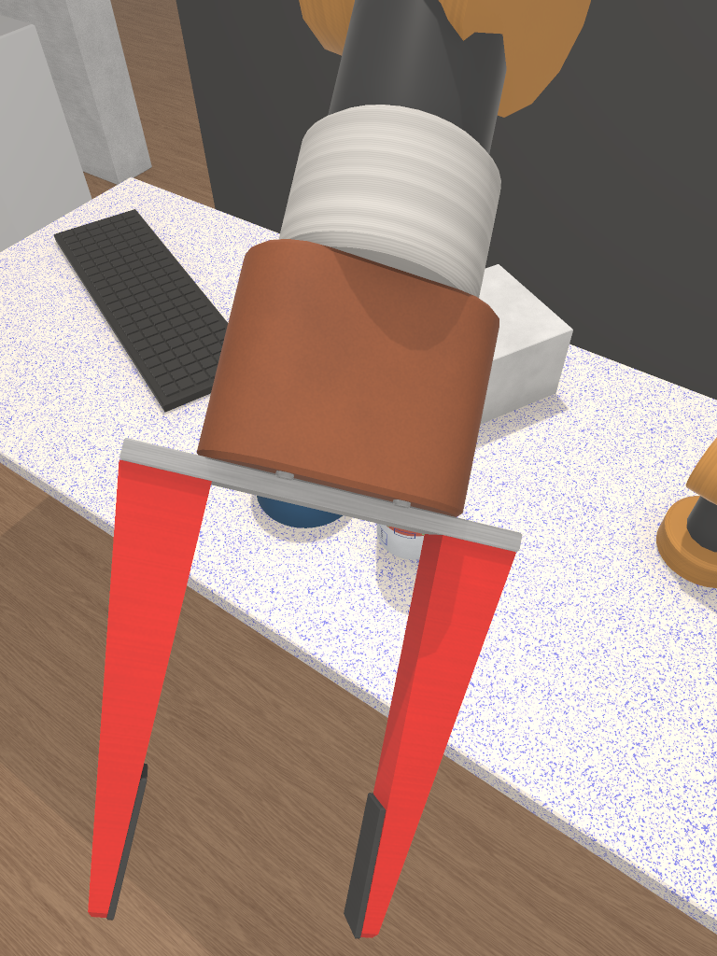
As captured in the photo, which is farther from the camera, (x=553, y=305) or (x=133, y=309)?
(x=553, y=305)

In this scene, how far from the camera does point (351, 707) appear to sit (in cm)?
121.6

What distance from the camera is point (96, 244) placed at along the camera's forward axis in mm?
1034

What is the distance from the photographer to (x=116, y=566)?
7.32 inches

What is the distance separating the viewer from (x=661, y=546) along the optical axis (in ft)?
2.236

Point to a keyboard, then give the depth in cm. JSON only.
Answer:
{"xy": [148, 305], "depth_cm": 93.2}

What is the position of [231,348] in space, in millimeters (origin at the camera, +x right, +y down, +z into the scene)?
(-35, -36, 194)

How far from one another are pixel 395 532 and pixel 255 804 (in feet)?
2.248

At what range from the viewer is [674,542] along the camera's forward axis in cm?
66.0

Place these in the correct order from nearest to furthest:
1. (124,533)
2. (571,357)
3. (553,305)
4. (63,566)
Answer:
(124,533) < (571,357) < (553,305) < (63,566)

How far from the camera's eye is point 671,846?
52.7 cm

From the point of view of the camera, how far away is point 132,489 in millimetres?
188

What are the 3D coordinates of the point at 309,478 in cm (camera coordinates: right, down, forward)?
(-1.3, 0.0, 19.0)

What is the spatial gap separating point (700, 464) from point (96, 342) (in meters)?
0.724

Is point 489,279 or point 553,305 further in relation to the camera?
point 553,305

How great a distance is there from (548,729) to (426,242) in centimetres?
50.0

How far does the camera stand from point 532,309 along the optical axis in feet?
2.578

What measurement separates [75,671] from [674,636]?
103.6 cm
